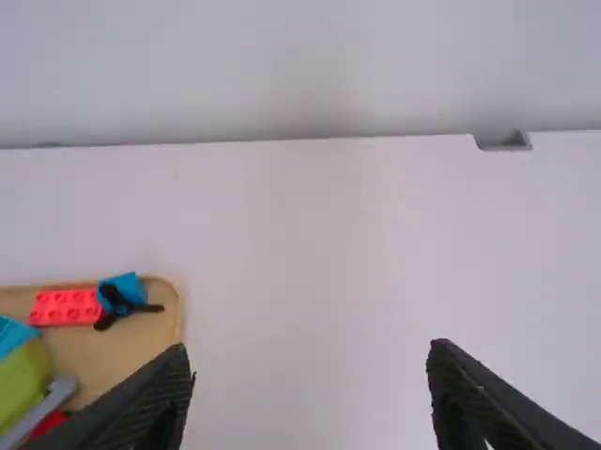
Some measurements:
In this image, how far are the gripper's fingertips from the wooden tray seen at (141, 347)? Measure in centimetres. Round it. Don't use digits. twenty-seven centimetres
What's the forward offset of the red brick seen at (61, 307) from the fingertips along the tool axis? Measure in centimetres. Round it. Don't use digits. nineteen centimetres
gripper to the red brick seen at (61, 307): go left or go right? left
